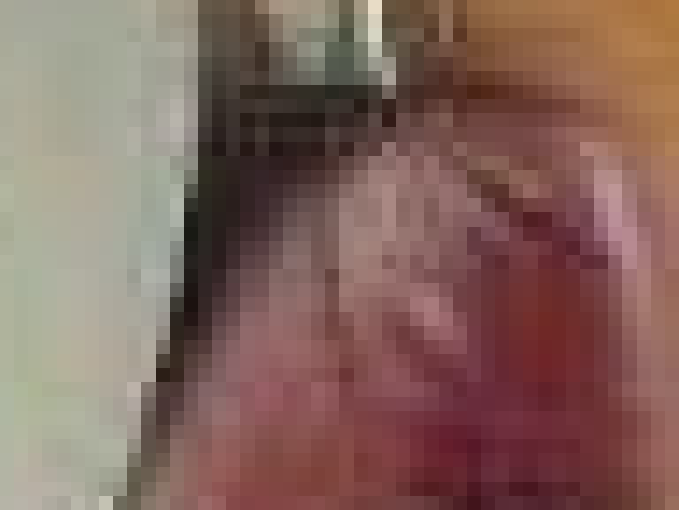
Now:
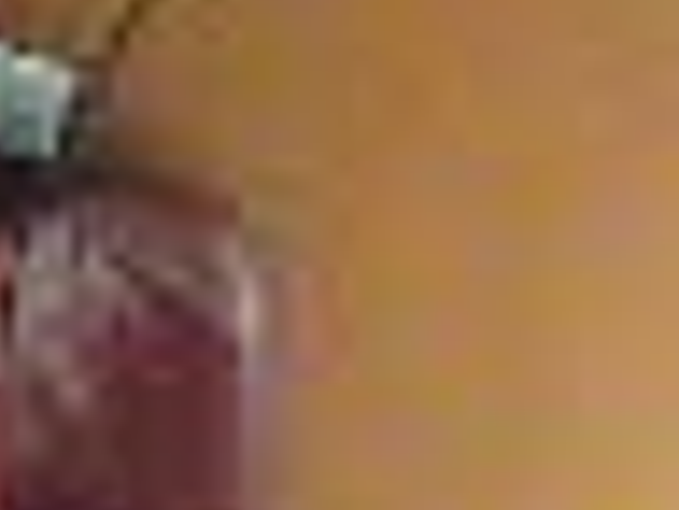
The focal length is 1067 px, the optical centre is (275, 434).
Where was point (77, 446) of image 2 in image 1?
[451, 380]
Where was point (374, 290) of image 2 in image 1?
out of view
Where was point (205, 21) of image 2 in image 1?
out of view
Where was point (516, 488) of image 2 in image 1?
out of view
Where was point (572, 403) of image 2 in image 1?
out of view
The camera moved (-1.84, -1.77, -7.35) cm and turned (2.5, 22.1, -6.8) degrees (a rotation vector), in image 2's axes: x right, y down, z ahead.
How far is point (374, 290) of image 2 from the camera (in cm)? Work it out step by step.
Same point in image 1: out of view, so can't triangulate
Estimated depth ≈ 92.1 cm
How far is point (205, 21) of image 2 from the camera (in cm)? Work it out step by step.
Same point in image 1: out of view, so can't triangulate
Estimated depth ≈ 75.8 cm
